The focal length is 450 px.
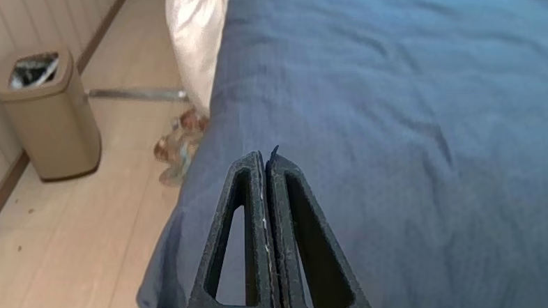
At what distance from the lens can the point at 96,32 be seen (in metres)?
1.59

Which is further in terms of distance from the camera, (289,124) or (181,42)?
(181,42)

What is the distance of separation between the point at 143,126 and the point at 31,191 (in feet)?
1.11

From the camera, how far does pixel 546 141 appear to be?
1.274ft

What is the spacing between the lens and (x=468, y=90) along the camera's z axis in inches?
16.80

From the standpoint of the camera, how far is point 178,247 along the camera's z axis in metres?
0.39

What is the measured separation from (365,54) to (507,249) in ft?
0.74

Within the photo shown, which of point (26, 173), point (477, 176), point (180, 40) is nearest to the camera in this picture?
point (477, 176)

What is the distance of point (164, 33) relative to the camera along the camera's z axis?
5.412 feet

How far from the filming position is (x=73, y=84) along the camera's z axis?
1030mm

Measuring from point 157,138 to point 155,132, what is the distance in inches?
0.94

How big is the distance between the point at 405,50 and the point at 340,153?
0.16 metres

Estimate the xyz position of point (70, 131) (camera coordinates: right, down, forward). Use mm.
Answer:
(-487, -55, 1042)

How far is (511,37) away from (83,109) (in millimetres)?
921

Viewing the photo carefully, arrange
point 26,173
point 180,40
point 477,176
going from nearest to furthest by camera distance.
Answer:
1. point 477,176
2. point 180,40
3. point 26,173

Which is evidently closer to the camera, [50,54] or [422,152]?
[422,152]

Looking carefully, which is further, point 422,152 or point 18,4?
point 18,4

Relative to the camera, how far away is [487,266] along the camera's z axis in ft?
1.17

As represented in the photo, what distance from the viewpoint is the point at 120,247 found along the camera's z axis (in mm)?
972

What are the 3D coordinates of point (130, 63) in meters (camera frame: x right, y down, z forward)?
(-0.487, -0.303, 1.502)

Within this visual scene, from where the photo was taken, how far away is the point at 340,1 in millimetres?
565

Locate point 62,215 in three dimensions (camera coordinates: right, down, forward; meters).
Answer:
(-0.509, 0.147, 1.033)

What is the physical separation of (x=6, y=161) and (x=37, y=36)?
0.38 meters
